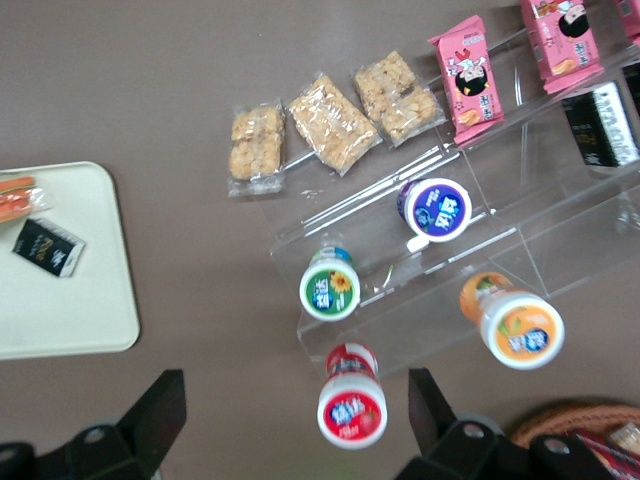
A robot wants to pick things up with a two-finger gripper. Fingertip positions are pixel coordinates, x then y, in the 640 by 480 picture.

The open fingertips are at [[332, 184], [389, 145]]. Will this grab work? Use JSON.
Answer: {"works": false, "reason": "off_balance"}

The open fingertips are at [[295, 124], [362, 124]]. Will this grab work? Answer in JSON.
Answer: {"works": false, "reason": "finger_hits_object"}

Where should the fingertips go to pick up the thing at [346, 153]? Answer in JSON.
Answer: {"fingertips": [[312, 160], [352, 97]]}

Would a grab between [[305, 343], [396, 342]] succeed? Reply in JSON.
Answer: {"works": false, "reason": "misses"}

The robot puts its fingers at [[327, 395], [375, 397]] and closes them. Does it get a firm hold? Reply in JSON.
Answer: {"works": false, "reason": "too_narrow"}

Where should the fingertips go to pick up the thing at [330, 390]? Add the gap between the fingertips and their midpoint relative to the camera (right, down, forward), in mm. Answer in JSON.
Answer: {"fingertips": [[307, 395], [396, 396]], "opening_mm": 76, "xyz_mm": [23, 134, 330]}

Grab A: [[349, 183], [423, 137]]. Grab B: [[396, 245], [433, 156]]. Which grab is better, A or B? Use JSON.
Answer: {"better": "B", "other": "misses"}

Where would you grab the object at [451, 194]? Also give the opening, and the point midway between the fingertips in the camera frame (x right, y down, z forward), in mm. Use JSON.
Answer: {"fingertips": [[416, 245], [446, 168]], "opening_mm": 76, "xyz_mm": [100, -31, 360]}

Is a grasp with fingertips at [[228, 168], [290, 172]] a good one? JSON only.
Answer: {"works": true}

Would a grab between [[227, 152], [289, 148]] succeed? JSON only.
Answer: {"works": true}

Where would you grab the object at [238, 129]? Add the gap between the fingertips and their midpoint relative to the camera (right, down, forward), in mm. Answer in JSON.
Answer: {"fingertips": [[225, 149], [291, 148]], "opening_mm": 84, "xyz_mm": [-82, -114, 482]}

